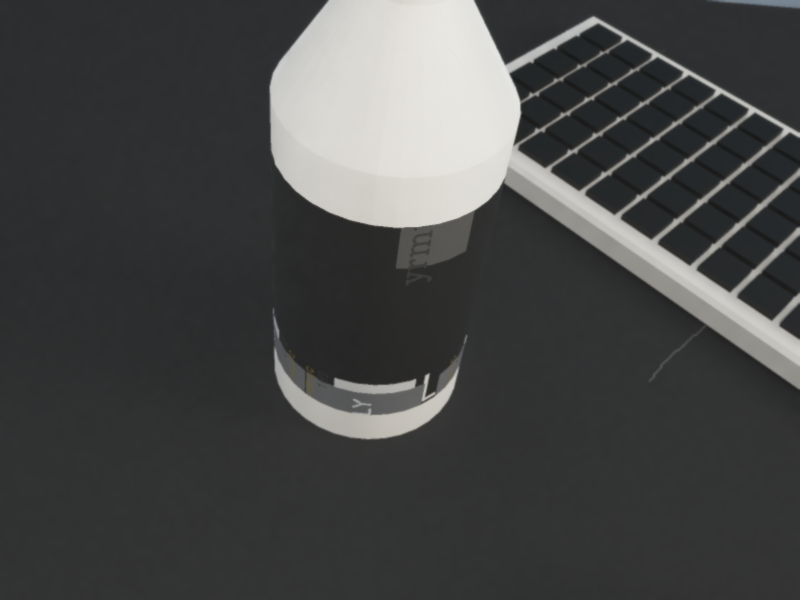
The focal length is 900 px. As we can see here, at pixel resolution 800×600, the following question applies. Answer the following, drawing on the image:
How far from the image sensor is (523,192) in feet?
1.30

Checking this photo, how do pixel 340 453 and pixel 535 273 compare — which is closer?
pixel 340 453

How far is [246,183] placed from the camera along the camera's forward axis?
39.0cm

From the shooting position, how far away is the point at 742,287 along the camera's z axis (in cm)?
35.8

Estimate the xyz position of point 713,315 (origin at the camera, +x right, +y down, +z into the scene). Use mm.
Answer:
(124, 6, 355)

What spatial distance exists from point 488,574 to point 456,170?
134 mm

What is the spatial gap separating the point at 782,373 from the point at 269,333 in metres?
0.20

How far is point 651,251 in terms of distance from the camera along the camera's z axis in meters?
0.37

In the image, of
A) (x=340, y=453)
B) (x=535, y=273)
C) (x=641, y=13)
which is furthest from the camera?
(x=641, y=13)

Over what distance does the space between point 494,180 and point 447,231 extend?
19mm

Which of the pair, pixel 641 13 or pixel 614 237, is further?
pixel 641 13

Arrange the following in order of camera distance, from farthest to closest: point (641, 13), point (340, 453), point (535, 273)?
point (641, 13)
point (535, 273)
point (340, 453)

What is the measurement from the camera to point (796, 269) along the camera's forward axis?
36.4cm

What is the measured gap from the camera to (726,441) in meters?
0.33

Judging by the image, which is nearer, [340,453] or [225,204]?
[340,453]

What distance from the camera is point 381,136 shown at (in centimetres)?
21.8

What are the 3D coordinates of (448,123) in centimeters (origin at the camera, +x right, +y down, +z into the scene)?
(1.2, -4.3, 22.0)

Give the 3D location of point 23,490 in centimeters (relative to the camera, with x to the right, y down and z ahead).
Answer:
(-12.1, 6.1, 28.7)

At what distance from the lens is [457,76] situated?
0.714 feet

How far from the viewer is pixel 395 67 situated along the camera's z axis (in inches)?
8.38

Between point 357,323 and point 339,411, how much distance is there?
0.05 m

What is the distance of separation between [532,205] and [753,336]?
4.30 inches

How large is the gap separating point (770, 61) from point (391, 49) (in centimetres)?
35.7
